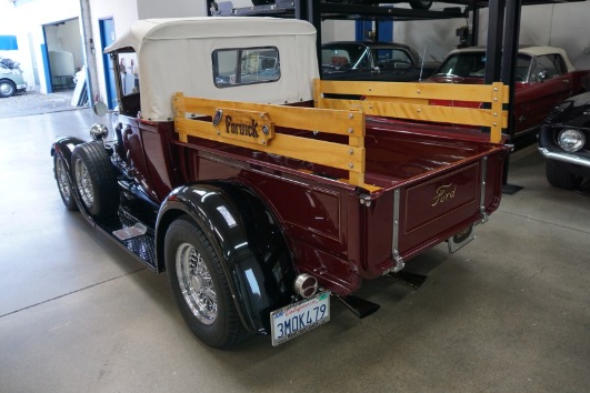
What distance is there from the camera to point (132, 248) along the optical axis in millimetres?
3533

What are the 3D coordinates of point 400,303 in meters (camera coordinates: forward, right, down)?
(3.30, 0.72, 0.73)

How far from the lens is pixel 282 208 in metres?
2.66

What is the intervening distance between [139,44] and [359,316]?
7.43 feet

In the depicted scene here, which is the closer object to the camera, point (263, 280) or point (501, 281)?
point (263, 280)

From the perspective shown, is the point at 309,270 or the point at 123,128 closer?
the point at 309,270

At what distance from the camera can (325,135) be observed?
3800mm

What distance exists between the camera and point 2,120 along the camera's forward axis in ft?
39.4

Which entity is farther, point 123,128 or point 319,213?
point 123,128

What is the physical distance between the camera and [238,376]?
8.51 ft

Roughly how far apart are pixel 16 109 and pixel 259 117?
46.4 ft

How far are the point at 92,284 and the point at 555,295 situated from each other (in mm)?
3358

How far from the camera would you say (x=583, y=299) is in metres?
3.29

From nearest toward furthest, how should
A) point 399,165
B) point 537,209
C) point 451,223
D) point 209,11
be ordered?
1. point 451,223
2. point 399,165
3. point 537,209
4. point 209,11

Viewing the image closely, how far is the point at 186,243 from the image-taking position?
9.41 ft

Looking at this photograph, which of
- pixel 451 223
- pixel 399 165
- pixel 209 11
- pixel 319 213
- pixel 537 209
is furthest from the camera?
pixel 209 11

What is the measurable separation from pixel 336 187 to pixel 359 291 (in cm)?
144

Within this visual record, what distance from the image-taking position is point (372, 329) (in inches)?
119

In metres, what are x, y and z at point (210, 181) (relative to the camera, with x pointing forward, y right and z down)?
(2.91, -0.51, -0.09)

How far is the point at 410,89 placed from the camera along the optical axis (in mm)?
3538

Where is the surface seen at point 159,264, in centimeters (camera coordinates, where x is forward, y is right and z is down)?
(313, -88, 44)

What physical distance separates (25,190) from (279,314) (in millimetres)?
5098

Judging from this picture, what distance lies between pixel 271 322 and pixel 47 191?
4836mm
